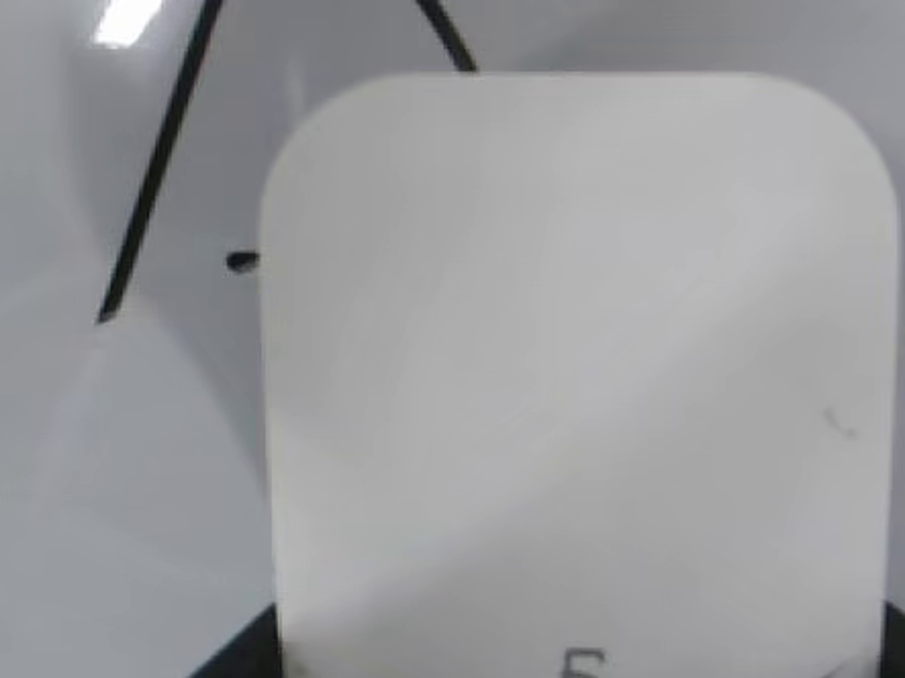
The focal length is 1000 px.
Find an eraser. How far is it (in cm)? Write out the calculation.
Location: (577, 407)
Opposite edges: (272, 526), (887, 526)
Size in pixels = 887 - 272 = 615 px
Real size ≈ 6.0 cm
Depth = focal length * real size / size in pixels = 1000 * 6.0 / 615 = 9.8 cm
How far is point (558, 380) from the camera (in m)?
0.095
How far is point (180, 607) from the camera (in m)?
0.157
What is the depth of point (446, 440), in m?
0.096
